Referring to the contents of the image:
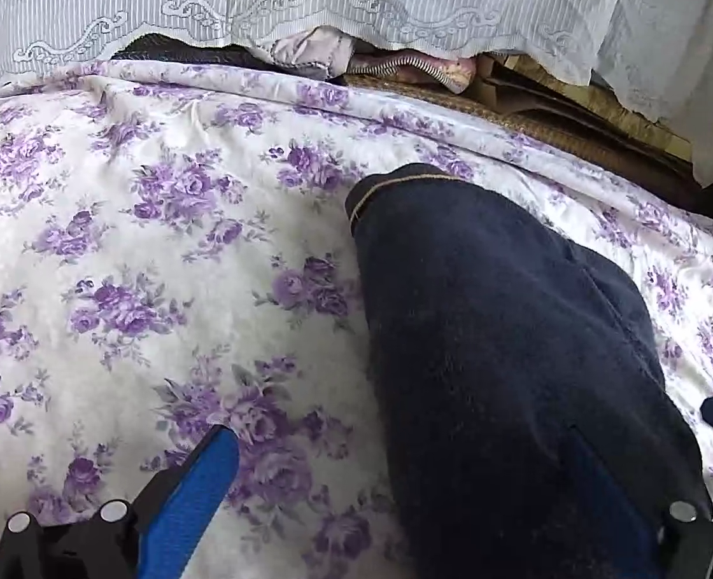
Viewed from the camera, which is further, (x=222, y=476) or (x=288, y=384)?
(x=288, y=384)

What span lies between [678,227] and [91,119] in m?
0.560

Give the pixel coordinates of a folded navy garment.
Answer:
[506,412]

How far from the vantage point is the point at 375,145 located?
279mm

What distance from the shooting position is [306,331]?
7.24 inches

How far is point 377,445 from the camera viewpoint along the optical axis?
0.489 feet

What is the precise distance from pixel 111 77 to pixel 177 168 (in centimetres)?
19.4

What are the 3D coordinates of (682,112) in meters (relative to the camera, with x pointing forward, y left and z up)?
(0.439, -0.540, 0.323)

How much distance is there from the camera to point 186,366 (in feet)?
0.522

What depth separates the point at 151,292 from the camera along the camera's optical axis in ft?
0.594

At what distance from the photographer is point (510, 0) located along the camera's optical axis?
0.345m

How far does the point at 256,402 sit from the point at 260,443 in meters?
0.019

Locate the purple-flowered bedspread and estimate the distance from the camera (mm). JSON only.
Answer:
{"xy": [86, 285], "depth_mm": 173}

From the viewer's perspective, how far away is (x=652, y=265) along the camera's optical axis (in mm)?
277

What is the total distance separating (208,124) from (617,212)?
0.358m

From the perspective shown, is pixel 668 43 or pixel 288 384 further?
pixel 668 43

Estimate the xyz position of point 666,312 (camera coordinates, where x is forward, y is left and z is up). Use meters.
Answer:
(0.259, -0.265, -0.014)

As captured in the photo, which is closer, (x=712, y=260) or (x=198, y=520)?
(x=198, y=520)

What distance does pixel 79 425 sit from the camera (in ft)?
0.406
